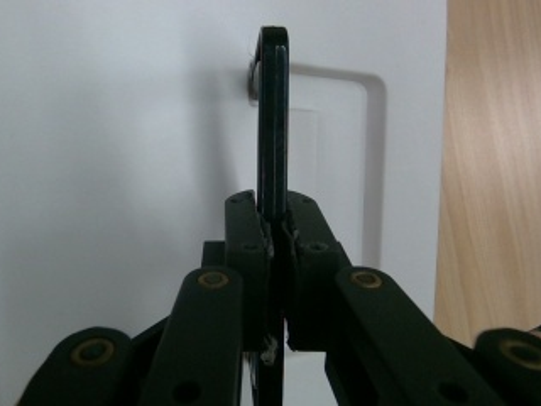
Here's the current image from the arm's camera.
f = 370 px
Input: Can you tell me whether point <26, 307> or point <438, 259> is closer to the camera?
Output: point <26, 307>
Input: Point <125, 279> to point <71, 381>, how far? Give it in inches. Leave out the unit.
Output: 4.8
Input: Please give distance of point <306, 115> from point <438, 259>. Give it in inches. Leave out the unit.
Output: 5.2
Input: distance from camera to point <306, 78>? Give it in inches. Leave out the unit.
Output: 7.3
